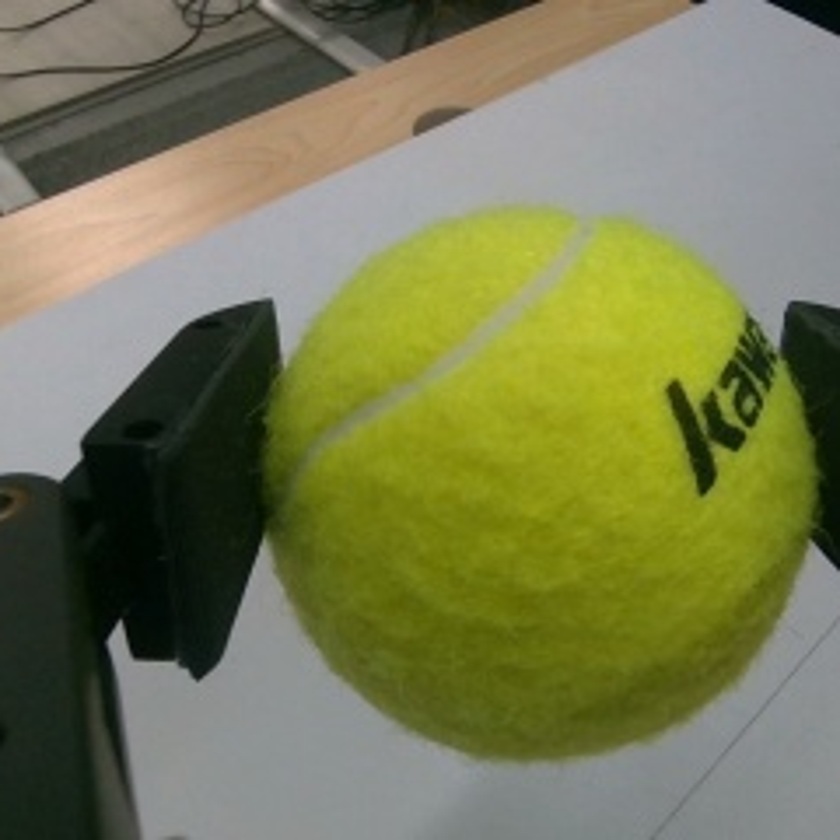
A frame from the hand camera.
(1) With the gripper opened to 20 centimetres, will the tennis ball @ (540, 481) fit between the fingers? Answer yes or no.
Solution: Yes
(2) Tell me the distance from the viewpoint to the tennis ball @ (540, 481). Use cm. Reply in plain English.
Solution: Looks like 7.7 centimetres.
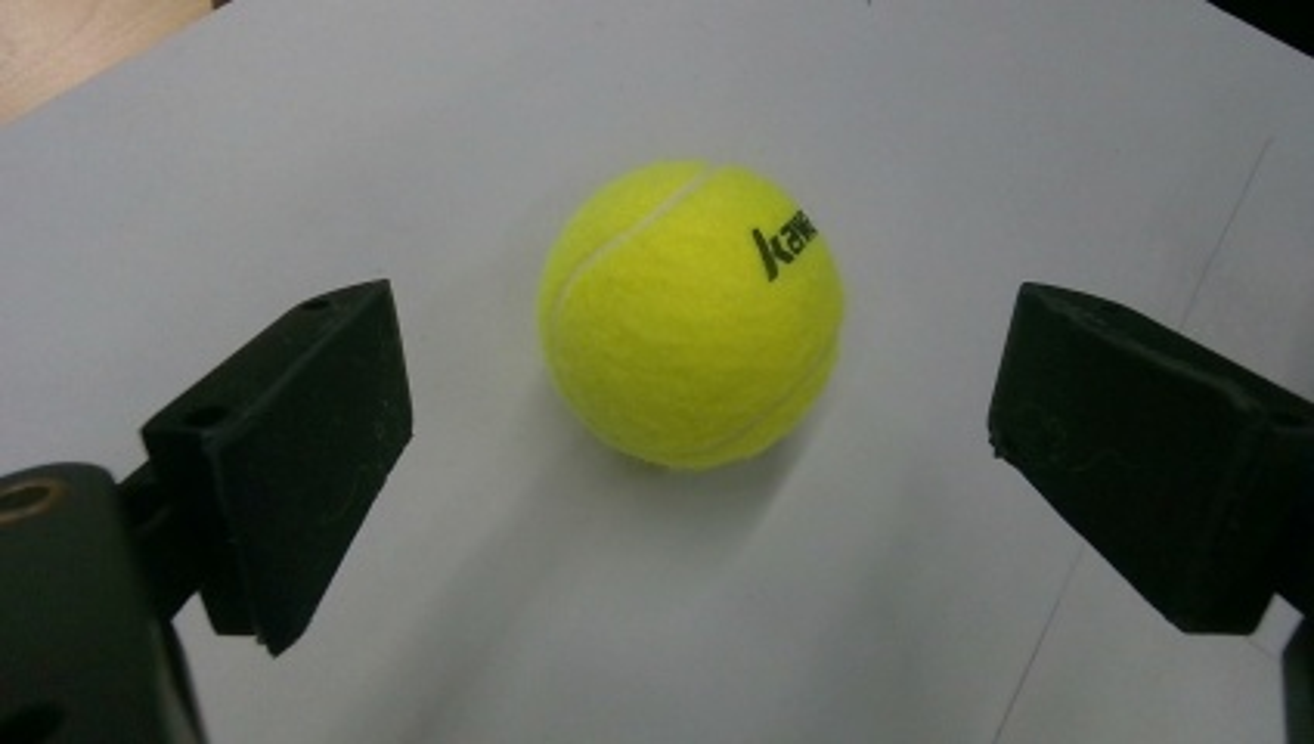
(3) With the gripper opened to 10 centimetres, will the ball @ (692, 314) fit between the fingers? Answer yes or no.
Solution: Yes
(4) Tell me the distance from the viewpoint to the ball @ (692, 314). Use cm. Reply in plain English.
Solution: Looks like 11.9 centimetres.
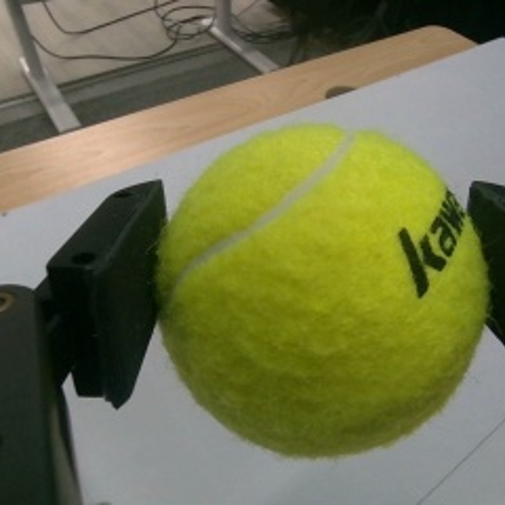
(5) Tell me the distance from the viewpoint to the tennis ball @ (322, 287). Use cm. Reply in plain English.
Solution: Looks like 7.7 centimetres.
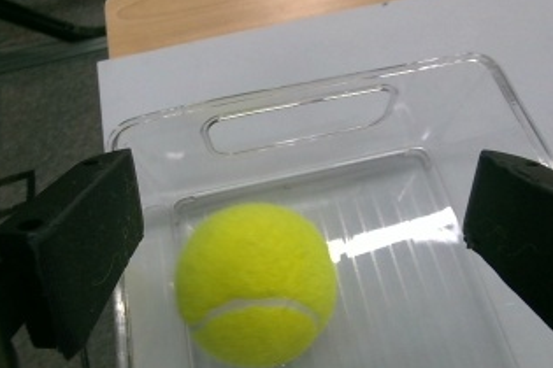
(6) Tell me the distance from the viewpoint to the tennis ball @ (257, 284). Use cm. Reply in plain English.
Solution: Looks like 13.9 centimetres.
